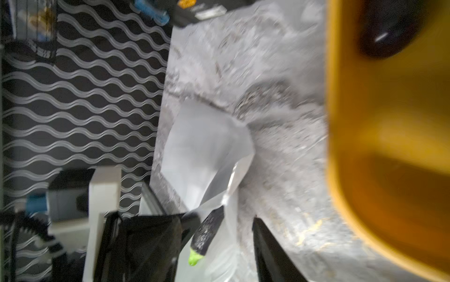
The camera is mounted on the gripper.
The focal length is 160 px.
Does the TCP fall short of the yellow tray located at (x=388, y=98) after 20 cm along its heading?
no
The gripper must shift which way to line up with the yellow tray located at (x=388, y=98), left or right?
right
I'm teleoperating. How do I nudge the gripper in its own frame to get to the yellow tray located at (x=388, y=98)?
right 16.7 cm, up 5.1 cm, forward 9.4 cm
